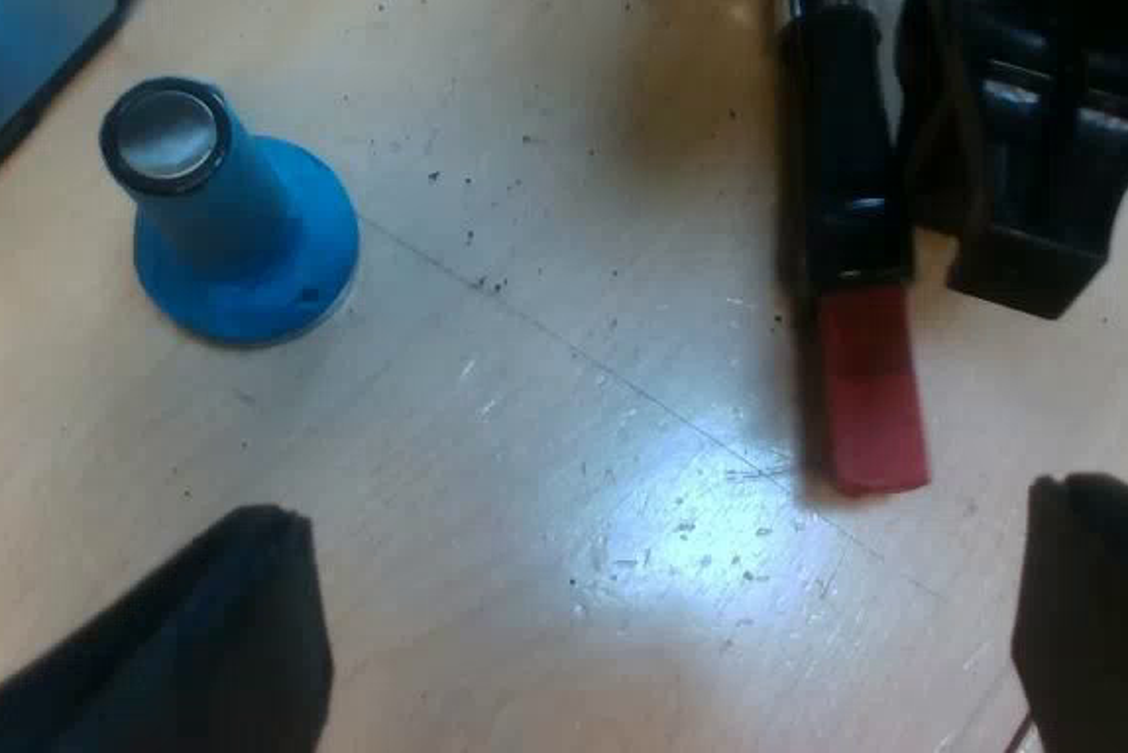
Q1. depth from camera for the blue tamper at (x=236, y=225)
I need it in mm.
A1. Close to 244 mm.

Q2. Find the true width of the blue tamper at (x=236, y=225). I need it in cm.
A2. Approximately 4.7 cm.

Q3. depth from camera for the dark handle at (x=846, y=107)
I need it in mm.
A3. Depth: 284 mm.

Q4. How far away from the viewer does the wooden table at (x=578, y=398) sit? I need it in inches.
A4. The camera is 11.3 in from the wooden table at (x=578, y=398).

